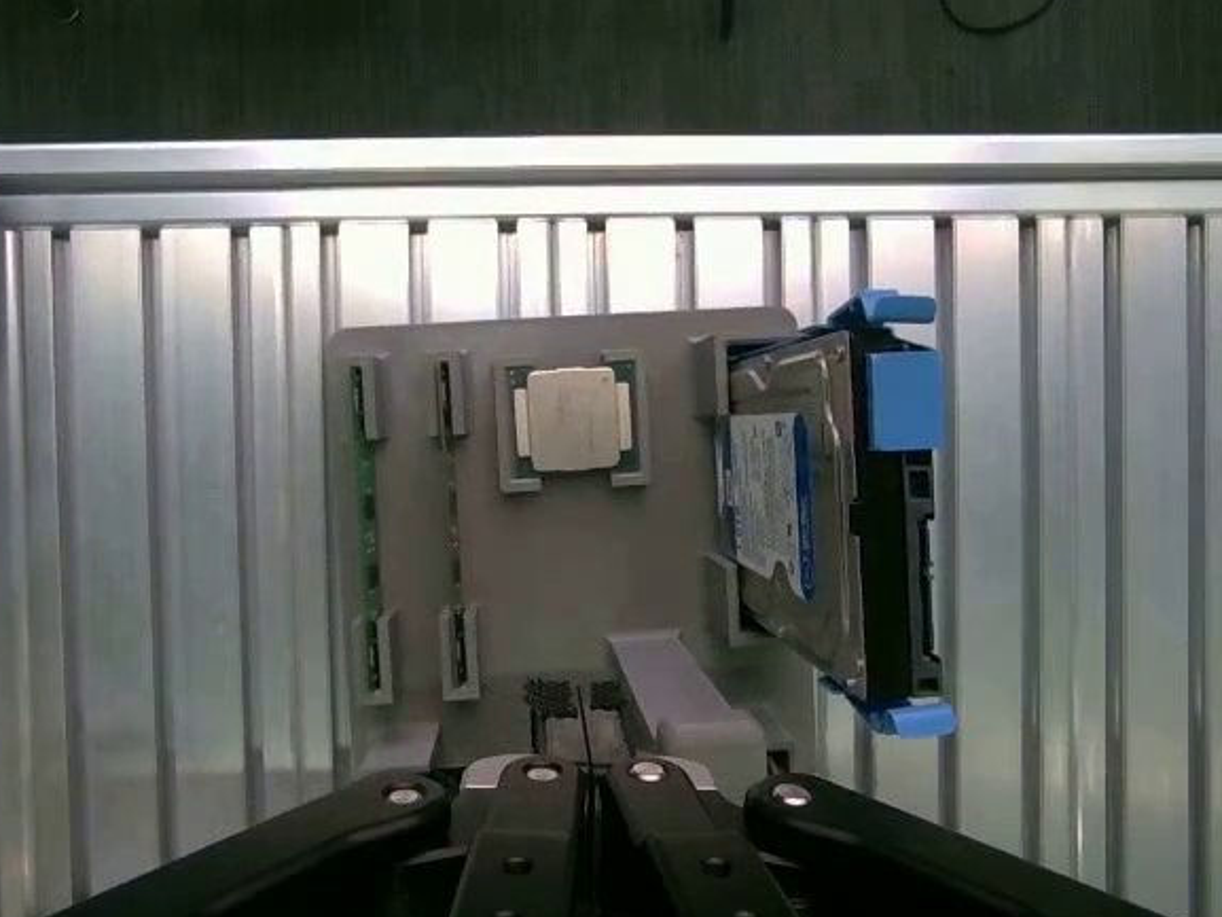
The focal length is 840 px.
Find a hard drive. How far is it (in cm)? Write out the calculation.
Location: (829, 435)
Opposite edges: (830, 331), (830, 676)
Apparent span = 676 - 331 = 345 px
True span ≈ 10.1 cm
Depth = focal length * true span / apparent span = 840 * 10.1 / 345 = 24.6 cm
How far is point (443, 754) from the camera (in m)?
0.365
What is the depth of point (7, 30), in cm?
118.7
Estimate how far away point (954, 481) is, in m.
0.383
